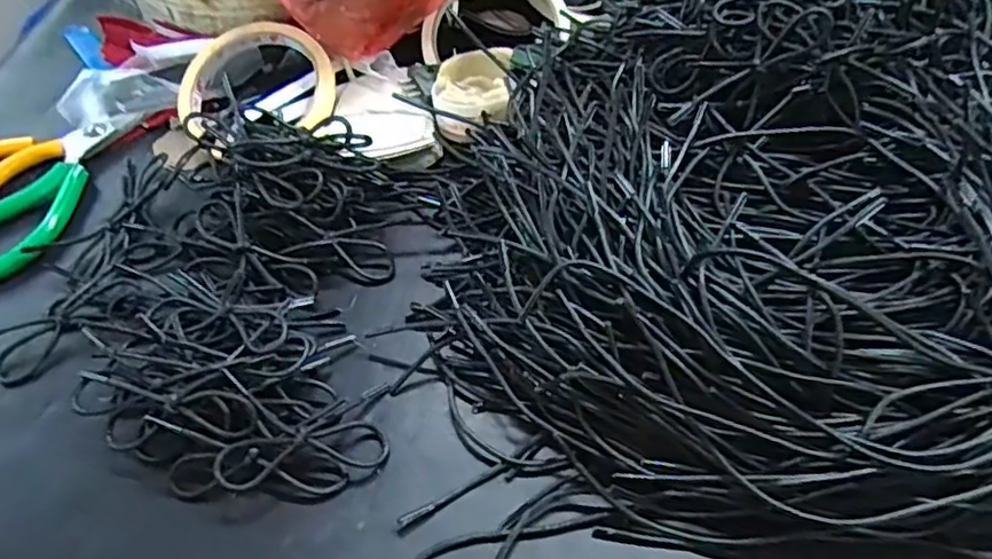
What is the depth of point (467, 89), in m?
0.389
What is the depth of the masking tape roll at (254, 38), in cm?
41.6
